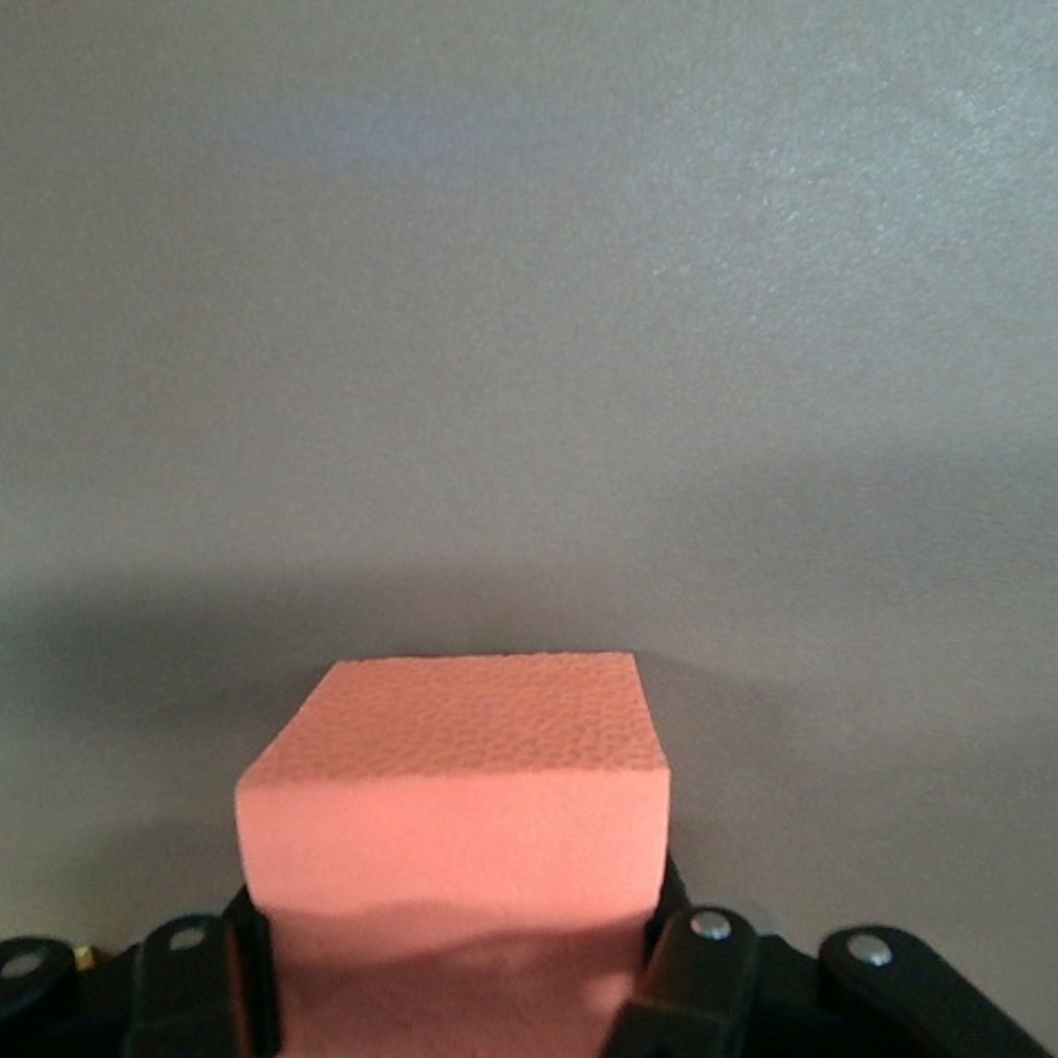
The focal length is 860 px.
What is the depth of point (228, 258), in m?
0.17
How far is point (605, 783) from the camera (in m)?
0.12
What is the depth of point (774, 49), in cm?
15.7
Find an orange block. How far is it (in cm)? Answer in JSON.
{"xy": [455, 816], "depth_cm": 11.9}
